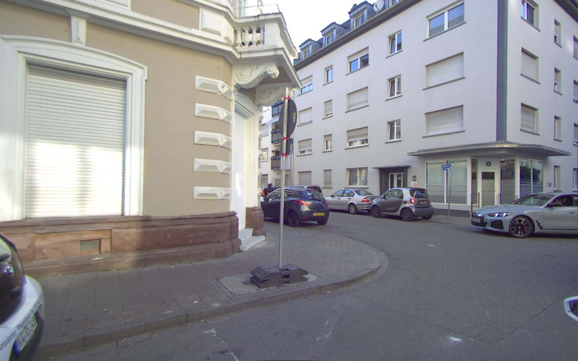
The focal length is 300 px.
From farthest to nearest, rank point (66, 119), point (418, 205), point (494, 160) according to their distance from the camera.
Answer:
point (494, 160)
point (418, 205)
point (66, 119)

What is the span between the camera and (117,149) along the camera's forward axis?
551 centimetres

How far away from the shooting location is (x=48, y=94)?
16.2 ft

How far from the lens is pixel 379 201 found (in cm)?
1503

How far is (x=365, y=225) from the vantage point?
36.8 feet

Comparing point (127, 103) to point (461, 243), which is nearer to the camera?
point (127, 103)

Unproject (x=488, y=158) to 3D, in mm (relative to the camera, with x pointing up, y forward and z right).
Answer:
(1239, 15634, 10408)

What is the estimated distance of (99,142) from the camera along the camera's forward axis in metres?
5.33

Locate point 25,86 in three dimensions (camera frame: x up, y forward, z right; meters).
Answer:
(1.50, 4.81, -4.31)

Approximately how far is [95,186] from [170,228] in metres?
1.47

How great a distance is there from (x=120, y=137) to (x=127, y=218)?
1456 millimetres

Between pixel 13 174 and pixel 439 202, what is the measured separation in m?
17.2

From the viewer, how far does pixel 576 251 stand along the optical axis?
6946 mm

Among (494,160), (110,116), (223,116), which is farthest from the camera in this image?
(494,160)

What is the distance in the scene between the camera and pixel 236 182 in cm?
785

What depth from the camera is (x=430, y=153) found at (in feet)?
55.5

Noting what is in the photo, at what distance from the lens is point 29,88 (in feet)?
15.8

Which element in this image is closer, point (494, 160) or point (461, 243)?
point (461, 243)

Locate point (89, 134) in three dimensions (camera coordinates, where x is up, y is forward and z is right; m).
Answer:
(0.82, 5.26, -3.59)

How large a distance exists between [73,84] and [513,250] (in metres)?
9.74

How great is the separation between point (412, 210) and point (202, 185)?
10580 mm

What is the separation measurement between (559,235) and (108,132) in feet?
42.0

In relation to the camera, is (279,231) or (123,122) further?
(279,231)
